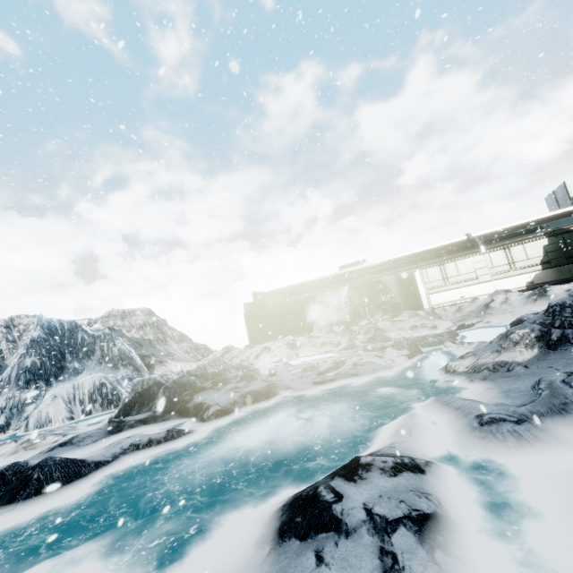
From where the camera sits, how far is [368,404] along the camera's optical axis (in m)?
5.46

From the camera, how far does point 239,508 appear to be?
299 centimetres

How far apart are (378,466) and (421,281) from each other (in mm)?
18866

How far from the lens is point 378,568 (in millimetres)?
1660

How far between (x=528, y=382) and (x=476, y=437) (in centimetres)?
176

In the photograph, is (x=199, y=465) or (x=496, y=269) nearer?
(x=199, y=465)

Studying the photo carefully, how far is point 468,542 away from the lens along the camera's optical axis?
1.95 metres

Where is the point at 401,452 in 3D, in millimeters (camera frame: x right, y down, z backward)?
(1197, 1728, -2980)

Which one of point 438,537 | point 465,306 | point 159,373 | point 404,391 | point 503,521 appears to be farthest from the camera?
point 465,306

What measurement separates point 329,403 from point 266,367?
4694 mm

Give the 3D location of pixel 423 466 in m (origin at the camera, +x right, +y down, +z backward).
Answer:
(1.25, 1.64, -2.61)

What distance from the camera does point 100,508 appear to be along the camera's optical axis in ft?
12.4

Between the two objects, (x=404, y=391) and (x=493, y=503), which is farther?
(x=404, y=391)

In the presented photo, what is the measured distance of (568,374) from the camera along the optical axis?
374cm

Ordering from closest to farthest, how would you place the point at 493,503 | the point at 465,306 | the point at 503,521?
the point at 503,521
the point at 493,503
the point at 465,306

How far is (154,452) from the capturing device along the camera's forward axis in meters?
4.89

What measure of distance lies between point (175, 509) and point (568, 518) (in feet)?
12.1

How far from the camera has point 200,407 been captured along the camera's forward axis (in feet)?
21.7

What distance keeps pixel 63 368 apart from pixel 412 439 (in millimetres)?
16529

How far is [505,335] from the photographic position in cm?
591

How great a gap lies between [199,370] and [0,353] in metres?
14.9

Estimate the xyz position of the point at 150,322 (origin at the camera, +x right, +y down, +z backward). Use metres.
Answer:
(-10.10, 2.70, -21.33)

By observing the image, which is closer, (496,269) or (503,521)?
(503,521)
